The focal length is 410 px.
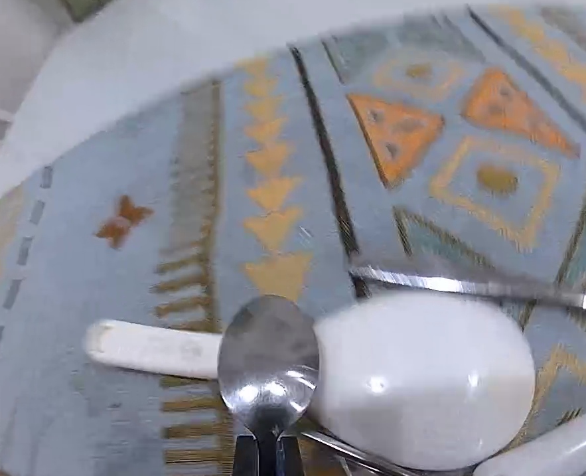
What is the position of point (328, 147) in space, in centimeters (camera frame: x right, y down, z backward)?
(1.9, -4.9, -21.4)

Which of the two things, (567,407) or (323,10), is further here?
(323,10)

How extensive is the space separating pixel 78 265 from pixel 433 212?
209 mm

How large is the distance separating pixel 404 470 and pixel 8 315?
27.4 cm

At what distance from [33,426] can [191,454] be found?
11.3 cm

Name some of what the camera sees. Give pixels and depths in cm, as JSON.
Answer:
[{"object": "cloth", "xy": [95, 407], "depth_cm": 17.2}, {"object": "white rice paddle", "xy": [427, 381], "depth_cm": 12.7}, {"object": "metal spoon", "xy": [269, 351], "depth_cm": 14.2}]

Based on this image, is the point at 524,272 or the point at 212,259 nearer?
the point at 524,272

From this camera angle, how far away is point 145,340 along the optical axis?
0.551 ft

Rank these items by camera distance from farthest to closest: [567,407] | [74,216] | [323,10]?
[323,10], [74,216], [567,407]

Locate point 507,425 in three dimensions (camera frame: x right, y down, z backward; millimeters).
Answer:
(73, 57, -112)

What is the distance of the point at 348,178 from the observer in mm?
195

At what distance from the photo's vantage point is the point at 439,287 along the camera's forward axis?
0.15 m

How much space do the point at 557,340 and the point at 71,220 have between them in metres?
0.30

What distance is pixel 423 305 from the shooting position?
0.14 m

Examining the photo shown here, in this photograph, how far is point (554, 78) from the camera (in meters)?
0.20

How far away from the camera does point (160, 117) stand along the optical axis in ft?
0.98

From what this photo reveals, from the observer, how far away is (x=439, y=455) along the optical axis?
0.370 feet

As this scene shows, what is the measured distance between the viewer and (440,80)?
221mm
